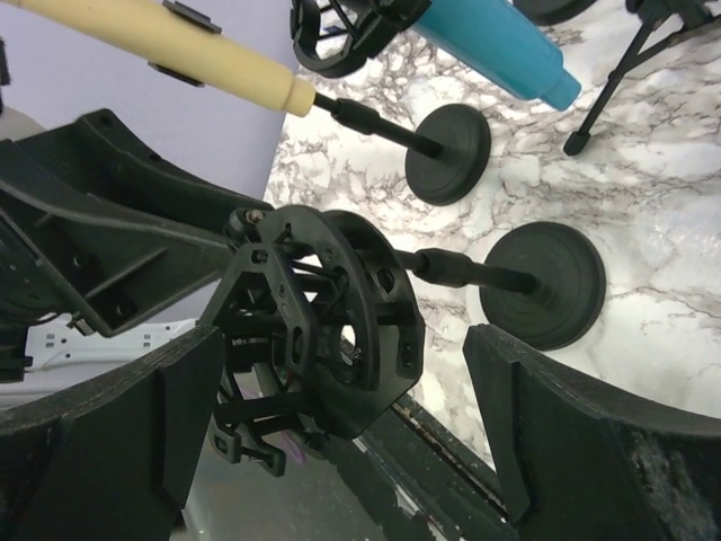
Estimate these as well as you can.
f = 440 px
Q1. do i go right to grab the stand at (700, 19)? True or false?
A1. true

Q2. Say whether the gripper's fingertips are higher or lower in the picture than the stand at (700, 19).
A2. lower

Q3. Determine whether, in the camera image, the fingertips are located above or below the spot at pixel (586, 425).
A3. above

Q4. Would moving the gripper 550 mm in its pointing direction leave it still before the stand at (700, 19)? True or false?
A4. false

